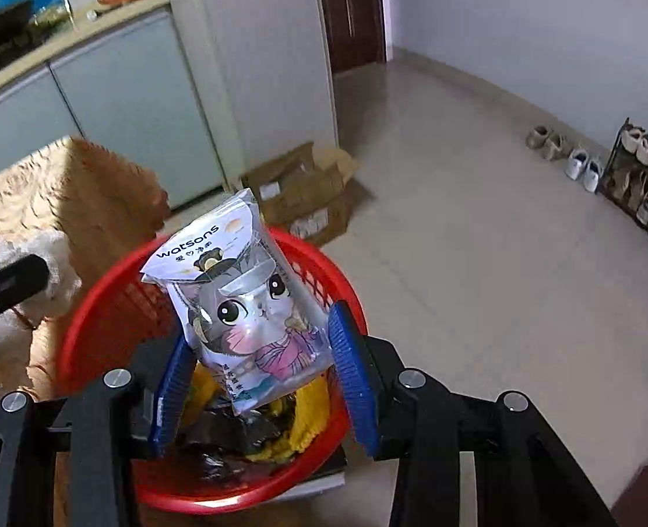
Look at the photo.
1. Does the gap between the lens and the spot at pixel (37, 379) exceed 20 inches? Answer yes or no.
no
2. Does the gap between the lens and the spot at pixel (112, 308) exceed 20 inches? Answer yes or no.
no
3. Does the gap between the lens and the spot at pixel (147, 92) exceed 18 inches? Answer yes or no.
yes
